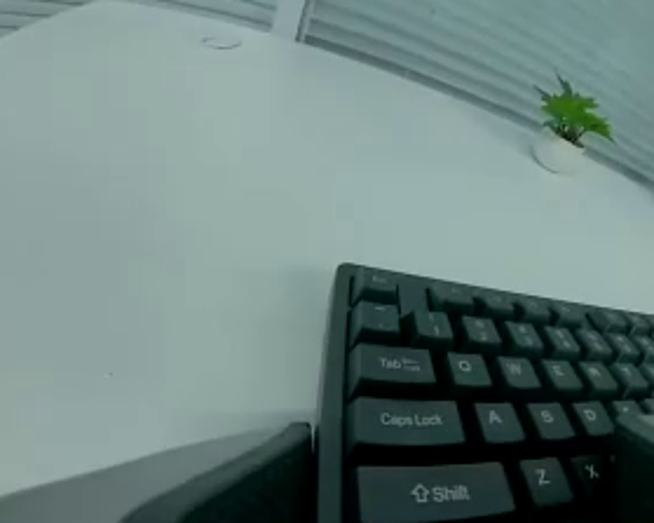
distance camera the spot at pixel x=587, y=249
about 257 mm
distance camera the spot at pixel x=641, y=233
about 310 mm
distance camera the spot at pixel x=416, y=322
about 116 mm
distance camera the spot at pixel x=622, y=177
about 429 mm
